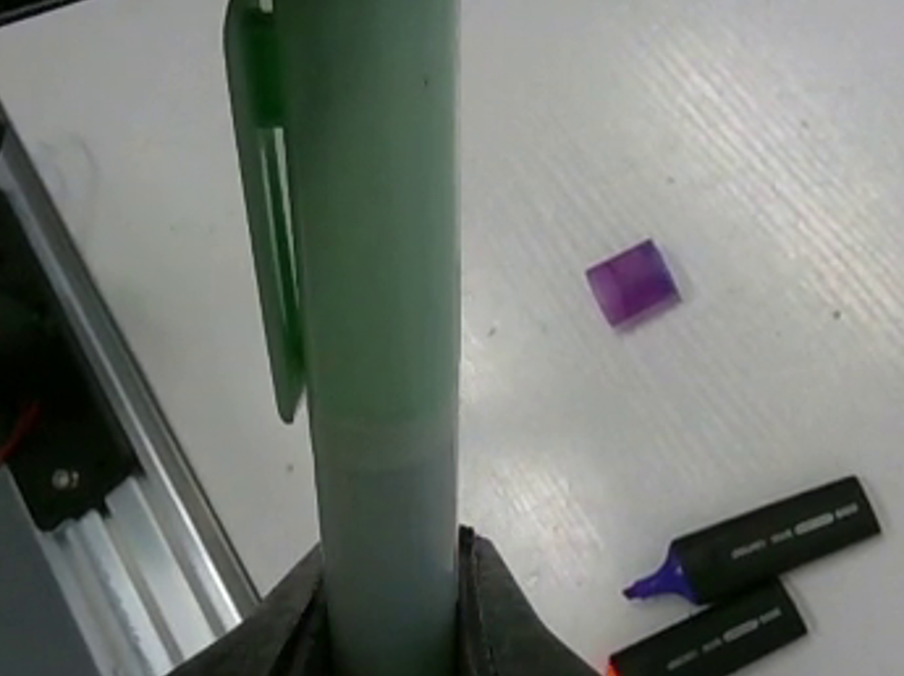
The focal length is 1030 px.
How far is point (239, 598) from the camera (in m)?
0.50
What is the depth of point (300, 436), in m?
0.49
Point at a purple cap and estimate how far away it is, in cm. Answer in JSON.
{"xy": [632, 284], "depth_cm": 42.0}
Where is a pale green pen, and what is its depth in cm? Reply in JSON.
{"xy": [341, 74], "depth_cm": 7.9}
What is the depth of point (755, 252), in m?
0.41
